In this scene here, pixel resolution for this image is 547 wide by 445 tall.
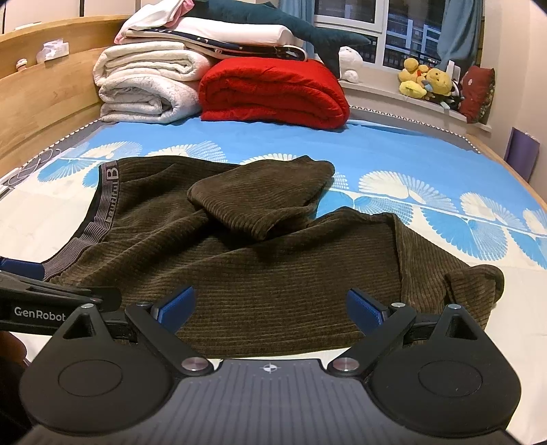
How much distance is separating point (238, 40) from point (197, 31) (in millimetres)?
209

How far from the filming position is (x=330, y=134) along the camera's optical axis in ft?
2.933

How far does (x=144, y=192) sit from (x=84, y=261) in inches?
7.70

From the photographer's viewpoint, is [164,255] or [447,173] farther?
[447,173]

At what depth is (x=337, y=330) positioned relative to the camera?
0.910 feet

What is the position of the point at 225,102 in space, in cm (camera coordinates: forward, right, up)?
(92.1, -18.6, 51.5)

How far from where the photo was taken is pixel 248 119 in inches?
37.35

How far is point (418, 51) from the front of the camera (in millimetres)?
1533

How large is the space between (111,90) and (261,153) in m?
0.906

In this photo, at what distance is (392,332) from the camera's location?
0.070m

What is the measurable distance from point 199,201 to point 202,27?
0.950 m

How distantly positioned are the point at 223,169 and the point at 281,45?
693 millimetres

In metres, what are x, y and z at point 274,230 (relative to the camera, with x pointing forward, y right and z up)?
(0.377, 0.003, 0.002)

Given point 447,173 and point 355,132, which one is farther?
point 355,132

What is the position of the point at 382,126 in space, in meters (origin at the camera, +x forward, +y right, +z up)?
(1.007, 0.499, 0.475)

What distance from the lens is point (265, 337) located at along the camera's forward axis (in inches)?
10.73

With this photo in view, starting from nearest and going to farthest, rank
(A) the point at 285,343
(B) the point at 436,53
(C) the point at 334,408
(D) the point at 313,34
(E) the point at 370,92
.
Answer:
(C) the point at 334,408
(A) the point at 285,343
(D) the point at 313,34
(E) the point at 370,92
(B) the point at 436,53

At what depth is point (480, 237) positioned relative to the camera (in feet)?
1.500

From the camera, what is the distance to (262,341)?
0.885ft

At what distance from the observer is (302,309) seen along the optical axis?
0.296 meters

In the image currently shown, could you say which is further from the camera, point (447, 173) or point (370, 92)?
point (370, 92)

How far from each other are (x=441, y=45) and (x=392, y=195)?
1832mm

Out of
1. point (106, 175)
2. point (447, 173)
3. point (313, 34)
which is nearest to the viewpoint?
point (106, 175)
